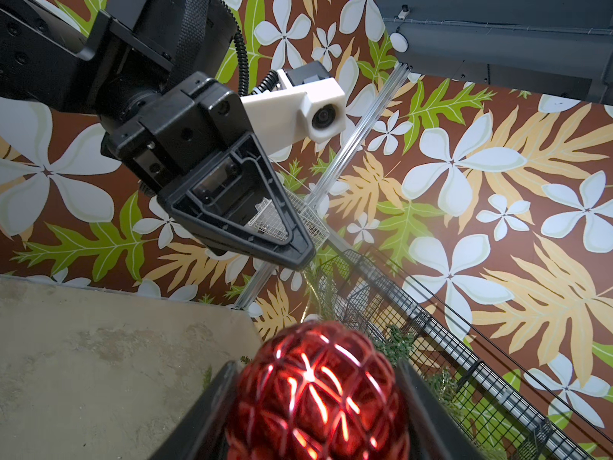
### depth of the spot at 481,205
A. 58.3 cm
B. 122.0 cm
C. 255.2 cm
A

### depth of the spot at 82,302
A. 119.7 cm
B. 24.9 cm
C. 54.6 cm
C

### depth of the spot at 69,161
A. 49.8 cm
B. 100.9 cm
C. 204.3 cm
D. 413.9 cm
A

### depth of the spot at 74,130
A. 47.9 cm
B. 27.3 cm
A

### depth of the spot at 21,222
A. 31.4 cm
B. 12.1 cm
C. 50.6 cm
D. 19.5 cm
C

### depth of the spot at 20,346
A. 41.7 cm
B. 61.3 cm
A

